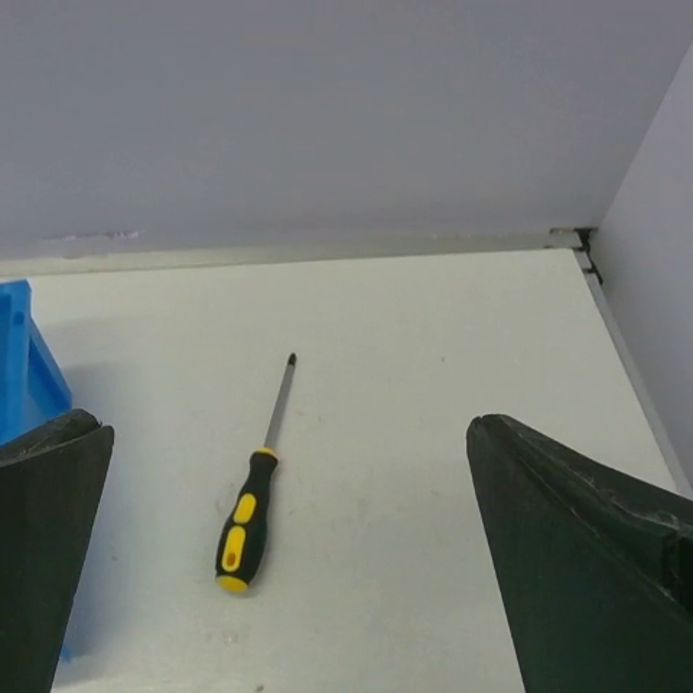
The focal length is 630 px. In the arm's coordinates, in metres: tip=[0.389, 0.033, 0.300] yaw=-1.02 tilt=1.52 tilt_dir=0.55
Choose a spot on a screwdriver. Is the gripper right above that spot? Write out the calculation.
Screwdriver: at (247, 511)
Where the gripper would land: (301, 666)
Gap right in the picture ~ -0.036 m
Gap up in the picture ~ 0.091 m
Picture right, in the arm's axes = (cos(yaw), sin(yaw)) = (cos(-1.02), sin(-1.02)) = (0.523, -0.852)
Picture up, in the arm's axes = (-sin(yaw), cos(yaw)) = (0.852, 0.523)
Move = gap right * picture right + gap up * picture up = -0.036 * (0.523, -0.852) + 0.091 * (0.852, 0.523) = (0.059, 0.078) m
New position = tip + move = (0.389, 0.033) + (0.059, 0.078) = (0.448, 0.111) m
Distance to move = sqrt(0.059**2 + 0.078**2) = 0.098 m
Lined up (within 0.02 m)? 0.098 >= 0.02, so no
